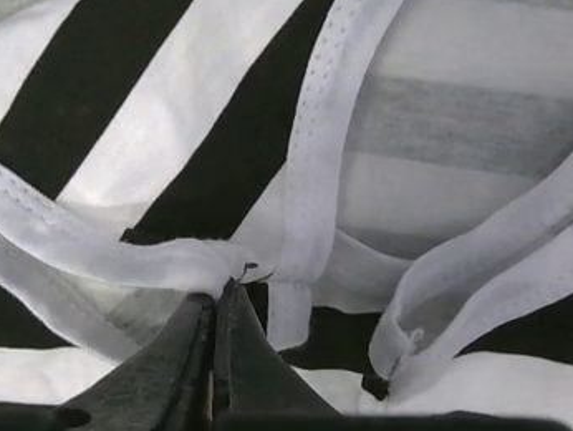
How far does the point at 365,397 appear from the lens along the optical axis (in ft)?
0.59

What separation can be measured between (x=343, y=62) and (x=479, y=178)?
0.04m

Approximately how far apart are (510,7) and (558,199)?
46mm

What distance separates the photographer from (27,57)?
146 mm

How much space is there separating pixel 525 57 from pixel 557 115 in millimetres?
16

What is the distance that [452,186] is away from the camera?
162 millimetres

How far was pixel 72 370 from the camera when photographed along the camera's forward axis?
176 mm

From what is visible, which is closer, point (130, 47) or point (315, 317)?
point (130, 47)

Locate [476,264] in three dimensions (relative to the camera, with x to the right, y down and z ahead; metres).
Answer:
(0.045, 0.012, 0.160)

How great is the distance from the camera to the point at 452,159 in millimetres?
160

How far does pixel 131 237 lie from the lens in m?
0.16

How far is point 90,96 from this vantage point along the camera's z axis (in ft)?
0.49

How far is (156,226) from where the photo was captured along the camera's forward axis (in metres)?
0.16

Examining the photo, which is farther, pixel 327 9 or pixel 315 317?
pixel 315 317

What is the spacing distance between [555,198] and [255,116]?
2.90 inches

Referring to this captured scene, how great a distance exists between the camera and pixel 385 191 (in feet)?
0.53

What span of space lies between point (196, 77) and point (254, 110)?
0.60 inches

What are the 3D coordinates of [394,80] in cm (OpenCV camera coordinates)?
(2.5, -3.1, 15.3)

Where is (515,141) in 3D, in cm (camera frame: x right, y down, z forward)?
(5.4, -1.8, 15.9)
